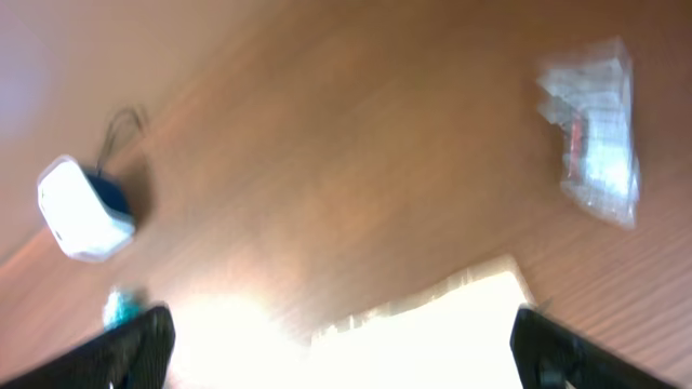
sensor-to-point at (678, 215) distance: 29.9 cm
the point at (90, 121) vs the point at (527, 340) nearer: The point at (527, 340)
the point at (640, 337) distance from lens: 29.3 cm
the point at (223, 287) camera range: 46.5 cm
